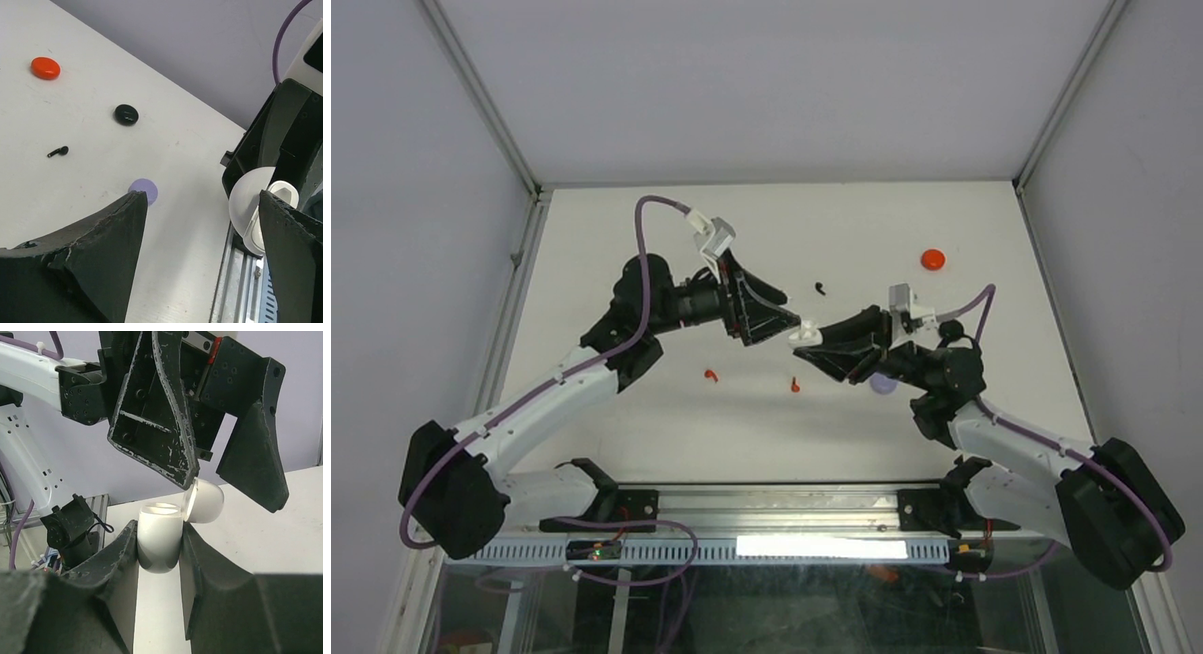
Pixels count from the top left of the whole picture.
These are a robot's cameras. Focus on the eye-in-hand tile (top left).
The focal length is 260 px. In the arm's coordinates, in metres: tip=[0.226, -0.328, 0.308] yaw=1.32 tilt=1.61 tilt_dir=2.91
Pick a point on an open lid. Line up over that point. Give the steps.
Open lid: at (248, 205)
Where the gripper would land: (96, 308)
Error right in the image: about 0.035 m
Error up in the image: about 0.005 m
Image right, in the arm's axes = (cos(yaw), sin(yaw)) = (cos(1.32), sin(1.32)) = (0.248, 0.969)
Image up, in the arm's axes = (-sin(yaw), cos(yaw)) = (-0.969, 0.248)
Move = error right * image right + error up * image up = 0.035 * (0.248, 0.969) + 0.005 * (-0.969, 0.248) = (0.004, 0.035) m
New position = tip + move = (0.226, -0.328) + (0.004, 0.035) = (0.230, -0.293) m
Distance to move = sqrt(0.004^2 + 0.035^2) = 0.035 m
Lined up already (within 0.02 m)? 0.035 >= 0.02, so no
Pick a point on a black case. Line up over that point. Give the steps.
Black case: at (125, 114)
Where the gripper would land: (96, 308)
Error right in the image: about -0.042 m (as if seen from straight overhead; perspective puts the point's pixel right of the landing spot)
Error up in the image: about 0.343 m
Image right, in the arm's axes = (cos(yaw), sin(yaw)) = (cos(1.32), sin(1.32)) = (0.248, 0.969)
Image up, in the arm's axes = (-sin(yaw), cos(yaw)) = (-0.969, 0.248)
Move = error right * image right + error up * image up = -0.042 * (0.248, 0.969) + 0.343 * (-0.969, 0.248) = (-0.343, 0.044) m
New position = tip + move = (0.226, -0.328) + (-0.343, 0.044) = (-0.117, -0.284) m
Distance to move = sqrt((-0.343)^2 + 0.044^2) = 0.346 m
Lined up already (within 0.02 m)? 0.346 >= 0.02, so no
